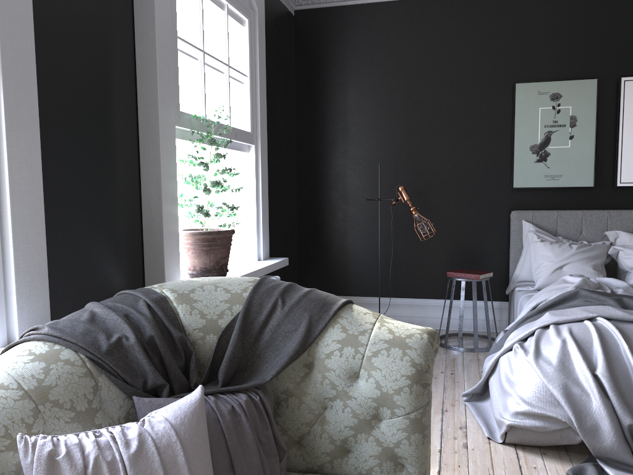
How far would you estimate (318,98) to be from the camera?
612 cm

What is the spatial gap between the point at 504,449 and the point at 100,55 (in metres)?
3.08

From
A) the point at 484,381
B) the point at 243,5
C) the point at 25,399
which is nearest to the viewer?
the point at 25,399

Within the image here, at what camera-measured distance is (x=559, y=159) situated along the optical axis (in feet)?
18.1

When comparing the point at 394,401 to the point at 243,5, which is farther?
the point at 243,5

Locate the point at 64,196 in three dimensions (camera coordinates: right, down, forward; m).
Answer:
(-1.17, -0.24, 2.55)

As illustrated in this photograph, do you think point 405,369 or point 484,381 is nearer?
point 405,369

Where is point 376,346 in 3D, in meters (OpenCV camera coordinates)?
(0.23, 0.37, 2.07)

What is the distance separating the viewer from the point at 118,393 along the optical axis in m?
1.74

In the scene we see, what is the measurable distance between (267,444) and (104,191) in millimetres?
1628

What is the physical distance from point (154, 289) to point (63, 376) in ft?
1.76

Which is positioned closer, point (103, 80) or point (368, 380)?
point (368, 380)

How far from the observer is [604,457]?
115 inches

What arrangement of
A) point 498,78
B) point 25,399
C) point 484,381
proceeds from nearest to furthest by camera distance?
point 25,399 < point 484,381 < point 498,78

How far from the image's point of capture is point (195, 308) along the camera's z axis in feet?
6.73

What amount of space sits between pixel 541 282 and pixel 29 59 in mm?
4370

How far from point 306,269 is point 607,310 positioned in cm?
346

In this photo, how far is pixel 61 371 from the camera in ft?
5.37

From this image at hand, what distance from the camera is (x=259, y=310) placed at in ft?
6.97

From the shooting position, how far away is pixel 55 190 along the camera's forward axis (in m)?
2.49

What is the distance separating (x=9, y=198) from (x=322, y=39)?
4672mm

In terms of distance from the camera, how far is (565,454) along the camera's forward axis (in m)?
3.09

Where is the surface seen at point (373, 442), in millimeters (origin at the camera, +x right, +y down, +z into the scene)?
(208, 714, 2017)
